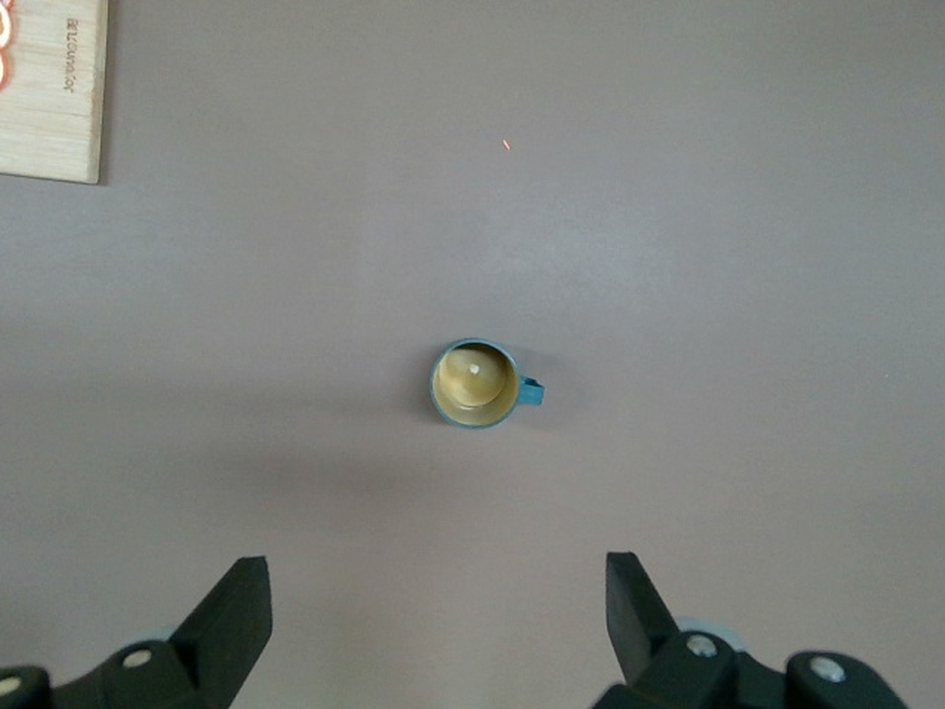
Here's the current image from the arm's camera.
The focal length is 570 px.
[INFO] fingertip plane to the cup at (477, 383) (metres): 0.445
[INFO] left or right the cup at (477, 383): right
